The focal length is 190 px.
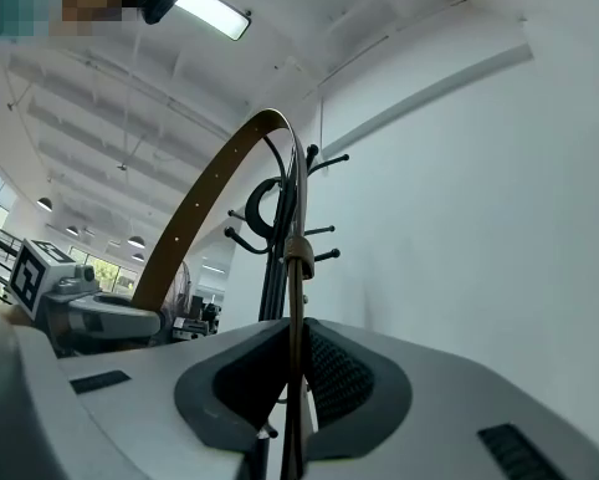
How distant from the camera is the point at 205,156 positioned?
9.876 ft

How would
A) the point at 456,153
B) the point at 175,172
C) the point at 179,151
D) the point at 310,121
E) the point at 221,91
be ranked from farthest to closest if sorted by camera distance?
the point at 175,172 > the point at 179,151 > the point at 221,91 > the point at 310,121 > the point at 456,153

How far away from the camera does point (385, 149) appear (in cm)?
76.9

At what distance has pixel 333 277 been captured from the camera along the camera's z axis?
761mm

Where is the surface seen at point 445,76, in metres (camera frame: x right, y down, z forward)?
(0.677, -0.729, 0.540)

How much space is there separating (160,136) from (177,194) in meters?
1.610

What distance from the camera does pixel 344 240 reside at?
0.783m

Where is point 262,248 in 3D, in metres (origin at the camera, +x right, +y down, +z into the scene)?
(-0.254, 0.058, 1.286)

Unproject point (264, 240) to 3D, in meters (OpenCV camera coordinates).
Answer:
(-0.250, 0.006, 1.310)

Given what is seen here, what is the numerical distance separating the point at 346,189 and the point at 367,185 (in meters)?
0.118

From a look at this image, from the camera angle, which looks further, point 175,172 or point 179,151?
point 175,172

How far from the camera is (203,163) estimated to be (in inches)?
120.34

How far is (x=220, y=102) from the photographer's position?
1.951 meters

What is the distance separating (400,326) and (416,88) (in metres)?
1.027

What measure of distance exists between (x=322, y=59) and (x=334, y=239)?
5.675 ft

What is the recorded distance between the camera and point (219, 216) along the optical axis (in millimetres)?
2458

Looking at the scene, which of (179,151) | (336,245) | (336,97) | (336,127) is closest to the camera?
(336,245)

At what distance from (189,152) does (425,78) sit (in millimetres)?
3545

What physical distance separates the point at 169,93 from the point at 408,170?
272.6cm

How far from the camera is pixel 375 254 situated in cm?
65.6

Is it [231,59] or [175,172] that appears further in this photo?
[175,172]

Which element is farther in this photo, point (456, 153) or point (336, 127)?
point (336, 127)

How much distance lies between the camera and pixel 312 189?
1.093 m
